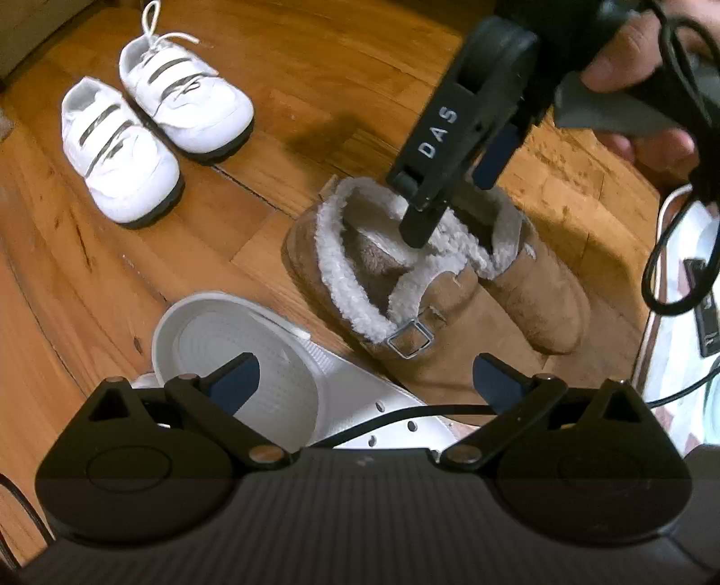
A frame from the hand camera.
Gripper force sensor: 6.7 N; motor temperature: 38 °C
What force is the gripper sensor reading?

6.7 N

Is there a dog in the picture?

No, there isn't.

Which one is closer up, the point at (100, 393) or the wood floor seen at (369, 68)?

Comparing the point at (100, 393) with the wood floor seen at (369, 68), the nearer to the camera is the point at (100, 393).

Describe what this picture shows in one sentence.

A view from a gripper's camera shows several pairs of footwear on a wooden floor, with a hand holding another black device labelled DAS above them.

Distance from the point at (585, 259) to the point at (594, 498) in millimeters?

The point at (594, 498) and the point at (585, 259) sit about 341mm from each other.

Straight-line distance, the point at (100, 393) to the wood floor seen at (369, 68) in millimeters?

Measured point to point, the point at (100, 393) and the wood floor seen at (369, 68) are 438mm apart.

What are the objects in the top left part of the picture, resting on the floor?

They are a pair of small white sneakers with dark stripes.

Depth of the point at (213, 550) from the viewer in millimeters?

The point at (213, 550) is at a depth of 35mm.

